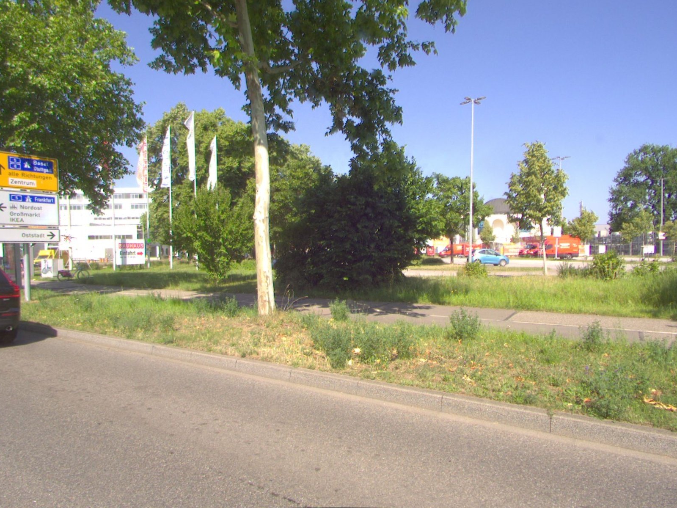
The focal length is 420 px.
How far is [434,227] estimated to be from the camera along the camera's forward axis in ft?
49.4

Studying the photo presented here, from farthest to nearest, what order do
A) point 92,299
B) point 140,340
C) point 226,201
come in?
point 226,201
point 92,299
point 140,340

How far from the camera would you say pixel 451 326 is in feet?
26.7

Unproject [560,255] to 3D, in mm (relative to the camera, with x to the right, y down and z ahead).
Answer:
(30816, 228, 57712)

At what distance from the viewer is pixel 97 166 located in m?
15.9

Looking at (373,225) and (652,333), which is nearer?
(652,333)

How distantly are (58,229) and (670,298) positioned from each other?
62.9ft

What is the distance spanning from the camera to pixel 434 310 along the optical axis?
1146cm

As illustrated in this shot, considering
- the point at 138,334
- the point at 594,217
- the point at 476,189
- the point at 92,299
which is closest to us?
the point at 138,334

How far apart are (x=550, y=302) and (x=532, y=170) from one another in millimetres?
9484

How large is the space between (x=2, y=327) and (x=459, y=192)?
34665 millimetres

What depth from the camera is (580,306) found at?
1075cm

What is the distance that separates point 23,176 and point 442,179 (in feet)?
96.0

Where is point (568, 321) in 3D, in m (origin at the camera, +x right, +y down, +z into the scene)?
(5.30, 1.50, 9.59)

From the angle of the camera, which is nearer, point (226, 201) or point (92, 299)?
point (92, 299)

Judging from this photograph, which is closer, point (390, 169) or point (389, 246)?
point (390, 169)

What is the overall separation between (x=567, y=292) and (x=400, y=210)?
6.06 m

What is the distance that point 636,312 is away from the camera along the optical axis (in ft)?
32.9

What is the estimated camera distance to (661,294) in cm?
1063

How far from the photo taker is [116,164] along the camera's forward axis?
16.1m

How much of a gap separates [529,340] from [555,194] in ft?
45.3

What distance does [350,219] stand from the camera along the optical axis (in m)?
14.8

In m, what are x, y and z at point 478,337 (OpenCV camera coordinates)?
(2.49, 1.43, 7.37)
